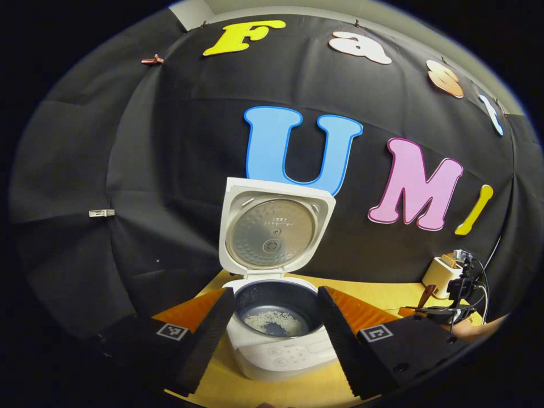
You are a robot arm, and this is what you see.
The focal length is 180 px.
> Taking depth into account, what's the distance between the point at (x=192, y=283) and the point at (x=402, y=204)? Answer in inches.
36.1 in.
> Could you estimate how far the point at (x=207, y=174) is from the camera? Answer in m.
0.539 m.
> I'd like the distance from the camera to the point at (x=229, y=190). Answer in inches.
12.2 in.
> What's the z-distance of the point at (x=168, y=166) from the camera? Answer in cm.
54.3 cm.
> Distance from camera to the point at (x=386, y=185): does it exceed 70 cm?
No.
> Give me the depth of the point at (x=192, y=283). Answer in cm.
70.1 cm.
